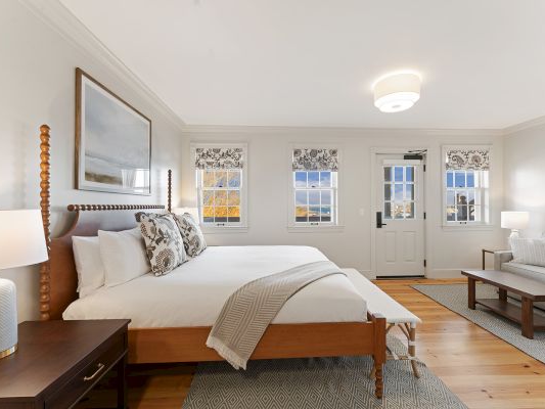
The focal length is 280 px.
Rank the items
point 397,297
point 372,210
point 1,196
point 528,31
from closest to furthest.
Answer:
point 1,196
point 528,31
point 397,297
point 372,210

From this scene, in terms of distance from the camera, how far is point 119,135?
2.65 metres

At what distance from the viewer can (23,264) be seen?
1.20 meters

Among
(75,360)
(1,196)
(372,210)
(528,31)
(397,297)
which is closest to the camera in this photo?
(75,360)

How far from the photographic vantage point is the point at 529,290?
2521 millimetres

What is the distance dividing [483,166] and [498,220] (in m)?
0.96

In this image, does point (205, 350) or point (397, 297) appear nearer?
point (205, 350)

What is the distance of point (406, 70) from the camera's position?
8.34ft

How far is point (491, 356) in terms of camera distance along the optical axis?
2199 millimetres

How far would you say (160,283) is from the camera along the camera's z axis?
192 cm

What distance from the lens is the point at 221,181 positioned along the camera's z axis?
457 cm

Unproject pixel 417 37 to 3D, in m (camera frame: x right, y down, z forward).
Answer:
(1.10, -1.26, 2.05)

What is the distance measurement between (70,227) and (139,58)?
1.53m

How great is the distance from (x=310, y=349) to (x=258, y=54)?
231cm

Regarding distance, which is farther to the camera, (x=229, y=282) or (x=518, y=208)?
(x=518, y=208)

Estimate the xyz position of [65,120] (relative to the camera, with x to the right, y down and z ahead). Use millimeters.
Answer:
(-1463, -600, 2040)

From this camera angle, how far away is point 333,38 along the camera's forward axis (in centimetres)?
210

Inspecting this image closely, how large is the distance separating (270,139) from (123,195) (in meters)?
2.43

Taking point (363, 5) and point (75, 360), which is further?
point (363, 5)

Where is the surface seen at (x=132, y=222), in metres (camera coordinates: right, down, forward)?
(-1.44, 0.19, 2.93)

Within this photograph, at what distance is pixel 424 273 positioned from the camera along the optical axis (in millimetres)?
4608

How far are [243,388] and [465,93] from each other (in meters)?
3.65

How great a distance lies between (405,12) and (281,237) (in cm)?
334
